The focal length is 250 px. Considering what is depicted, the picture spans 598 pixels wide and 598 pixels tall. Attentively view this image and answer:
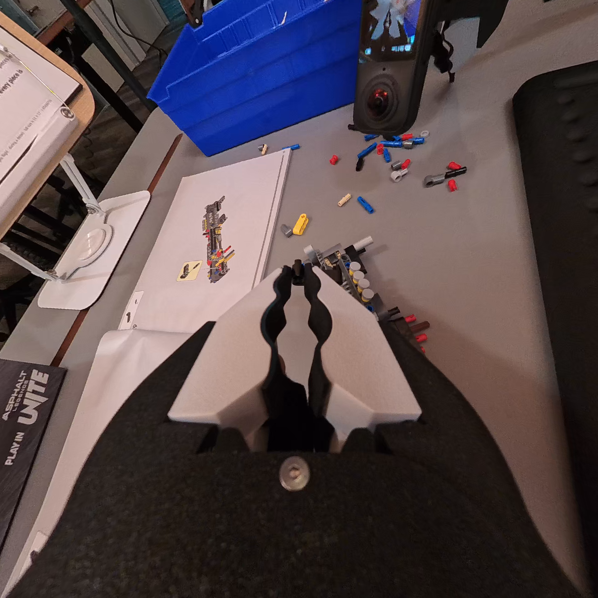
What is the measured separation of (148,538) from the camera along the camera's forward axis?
0.136ft

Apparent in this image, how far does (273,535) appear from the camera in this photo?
42mm

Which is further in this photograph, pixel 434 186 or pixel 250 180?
pixel 250 180

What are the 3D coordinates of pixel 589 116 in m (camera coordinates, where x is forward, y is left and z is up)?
(0.185, -0.215, 0.135)

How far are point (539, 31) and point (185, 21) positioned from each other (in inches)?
219.07

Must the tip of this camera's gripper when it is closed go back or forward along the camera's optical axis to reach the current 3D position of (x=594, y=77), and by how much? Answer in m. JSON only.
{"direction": "forward", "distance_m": 0.045}

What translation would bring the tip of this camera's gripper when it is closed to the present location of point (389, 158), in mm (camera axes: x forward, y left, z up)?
(110, -94, 133)

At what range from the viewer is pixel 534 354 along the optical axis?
15.6 centimetres

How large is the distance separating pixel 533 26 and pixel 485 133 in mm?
161

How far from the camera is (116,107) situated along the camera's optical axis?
1.84 metres

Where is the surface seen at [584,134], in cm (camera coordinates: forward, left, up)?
(18.1, -20.5, 11.8)

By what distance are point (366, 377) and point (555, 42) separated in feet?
1.32

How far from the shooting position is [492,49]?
27.8cm

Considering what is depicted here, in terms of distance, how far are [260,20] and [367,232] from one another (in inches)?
16.96

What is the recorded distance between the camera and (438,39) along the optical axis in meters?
0.24

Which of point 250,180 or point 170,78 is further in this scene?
point 170,78

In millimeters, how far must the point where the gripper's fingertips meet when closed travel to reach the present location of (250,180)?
245

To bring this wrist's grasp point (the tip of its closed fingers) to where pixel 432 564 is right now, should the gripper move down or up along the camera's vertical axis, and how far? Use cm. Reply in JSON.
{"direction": "down", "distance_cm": 5.6}

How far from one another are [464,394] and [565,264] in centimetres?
10.1

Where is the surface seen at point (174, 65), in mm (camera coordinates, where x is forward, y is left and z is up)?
(377, 188, 351)

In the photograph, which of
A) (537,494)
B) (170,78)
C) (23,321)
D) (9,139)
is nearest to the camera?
(537,494)

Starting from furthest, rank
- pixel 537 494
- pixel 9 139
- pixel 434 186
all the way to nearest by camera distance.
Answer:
pixel 9 139, pixel 434 186, pixel 537 494

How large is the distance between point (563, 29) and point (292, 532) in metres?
0.46

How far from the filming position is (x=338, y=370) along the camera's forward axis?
0.08 meters

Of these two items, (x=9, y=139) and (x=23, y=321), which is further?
(x=23, y=321)

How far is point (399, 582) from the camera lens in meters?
0.04

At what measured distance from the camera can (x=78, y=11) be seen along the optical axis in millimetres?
470
